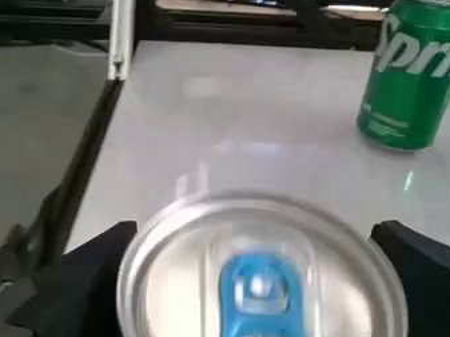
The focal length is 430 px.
(1) Should the gripper move right or left so that it ends up farther from the green Sprite can at [418, 64]?
Solution: Left
(2) In the camera view, which way is the blue-tabbed can at [261, 304] from the green Sprite can at [418, 64]: left or right?
Solution: Left
(3) The green Sprite can at [418, 64] remains still. In the picture, must the blue-tabbed can at [261, 304] travel down or up to get to it?
Solution: Up
(4) Answer farther or closer: relative to the camera, which way must the blue-tabbed can at [261, 304] move to reach the green Sprite can at [418, 64]?
Solution: Farther
